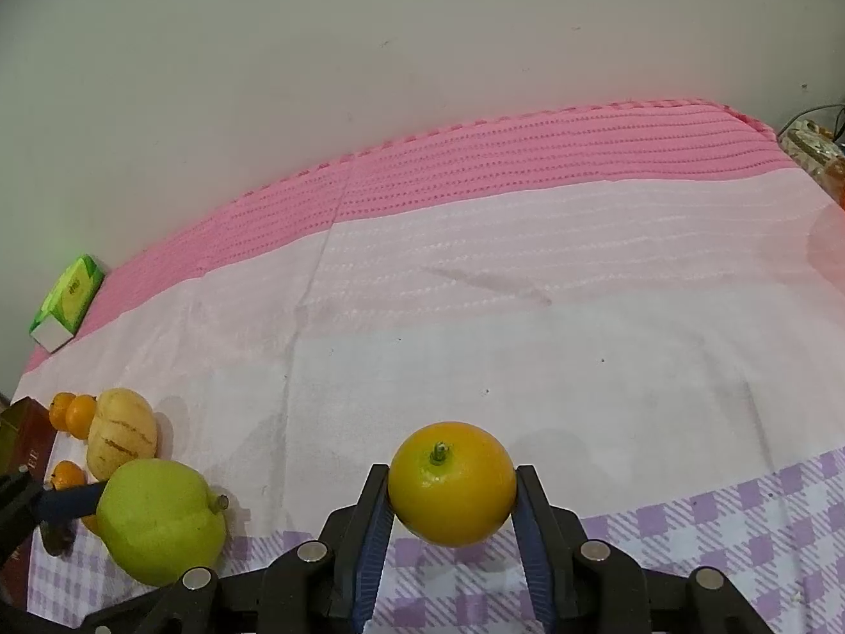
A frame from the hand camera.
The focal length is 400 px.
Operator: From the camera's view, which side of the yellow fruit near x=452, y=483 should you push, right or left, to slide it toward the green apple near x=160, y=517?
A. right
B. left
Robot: A.
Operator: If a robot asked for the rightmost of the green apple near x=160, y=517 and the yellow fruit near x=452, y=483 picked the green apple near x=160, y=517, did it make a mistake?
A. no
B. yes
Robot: B.
